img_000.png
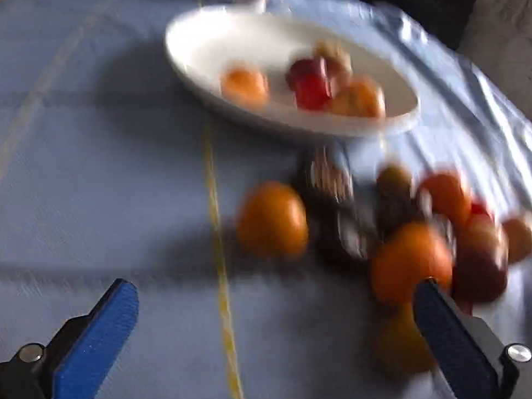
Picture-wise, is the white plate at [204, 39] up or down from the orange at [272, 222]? up
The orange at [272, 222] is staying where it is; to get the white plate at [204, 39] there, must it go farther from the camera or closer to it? closer
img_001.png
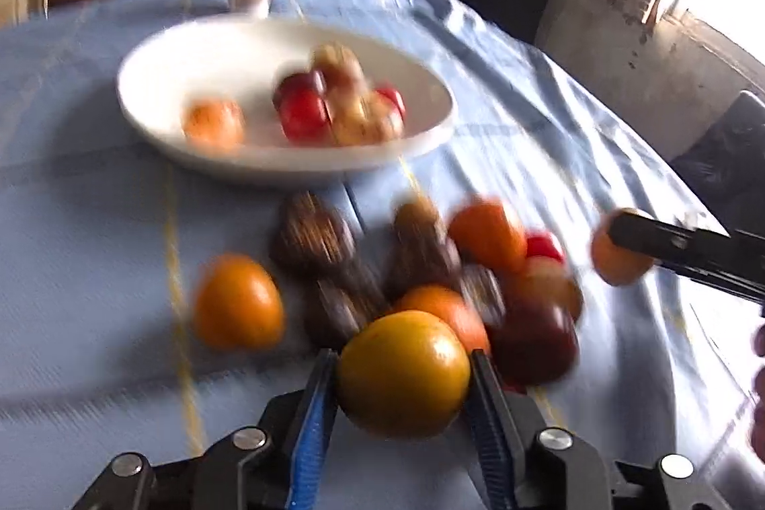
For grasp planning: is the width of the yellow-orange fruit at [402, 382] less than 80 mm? Yep.
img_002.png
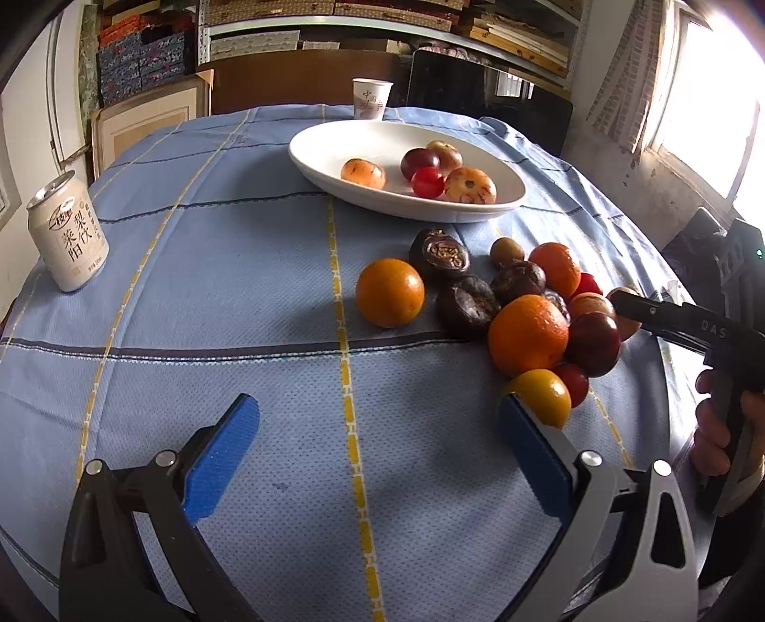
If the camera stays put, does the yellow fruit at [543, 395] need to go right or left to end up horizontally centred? left
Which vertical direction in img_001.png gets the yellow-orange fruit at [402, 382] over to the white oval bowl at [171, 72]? up
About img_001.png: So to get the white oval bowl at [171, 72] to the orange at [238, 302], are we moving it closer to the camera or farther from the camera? closer
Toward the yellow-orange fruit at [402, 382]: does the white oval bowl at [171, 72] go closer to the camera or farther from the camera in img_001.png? closer
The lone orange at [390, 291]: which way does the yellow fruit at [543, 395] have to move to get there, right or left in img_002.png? left
